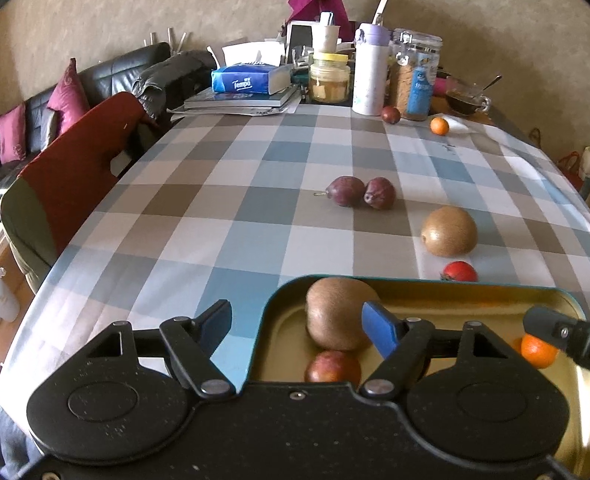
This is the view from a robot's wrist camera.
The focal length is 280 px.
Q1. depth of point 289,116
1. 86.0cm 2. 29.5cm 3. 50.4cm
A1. 3

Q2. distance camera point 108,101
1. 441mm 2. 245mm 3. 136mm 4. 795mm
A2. 1

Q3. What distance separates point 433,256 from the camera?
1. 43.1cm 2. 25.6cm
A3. 2

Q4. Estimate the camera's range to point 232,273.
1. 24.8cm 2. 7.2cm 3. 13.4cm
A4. 1

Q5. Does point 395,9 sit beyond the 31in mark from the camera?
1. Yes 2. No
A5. 1

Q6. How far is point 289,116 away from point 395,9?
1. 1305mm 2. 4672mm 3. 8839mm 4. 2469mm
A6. 1

